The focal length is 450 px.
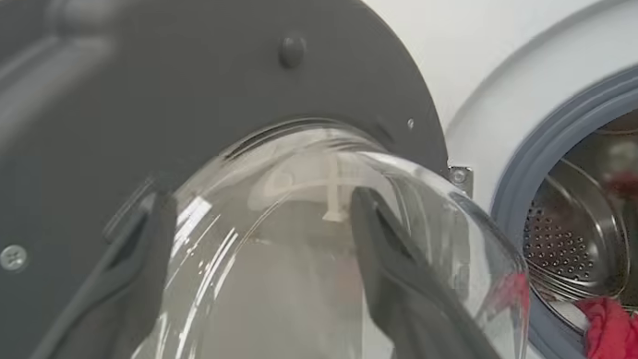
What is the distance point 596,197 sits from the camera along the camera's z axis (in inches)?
29.79

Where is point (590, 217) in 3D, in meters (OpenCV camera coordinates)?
(0.440, 0.061, 0.771)

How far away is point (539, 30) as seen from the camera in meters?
0.390

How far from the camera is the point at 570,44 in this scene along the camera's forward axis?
397 millimetres

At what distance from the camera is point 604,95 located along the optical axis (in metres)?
0.398

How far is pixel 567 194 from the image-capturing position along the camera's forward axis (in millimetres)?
775

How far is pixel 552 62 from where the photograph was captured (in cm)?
40.7

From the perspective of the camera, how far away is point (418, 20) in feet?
1.400

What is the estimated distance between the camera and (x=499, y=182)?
0.455 metres

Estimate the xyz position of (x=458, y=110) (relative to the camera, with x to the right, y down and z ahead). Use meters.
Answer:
(0.131, -0.065, 0.435)

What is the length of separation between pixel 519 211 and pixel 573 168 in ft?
1.232

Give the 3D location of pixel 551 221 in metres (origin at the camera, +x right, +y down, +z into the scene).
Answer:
(0.392, 0.072, 0.802)

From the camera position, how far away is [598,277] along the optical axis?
79.5 centimetres
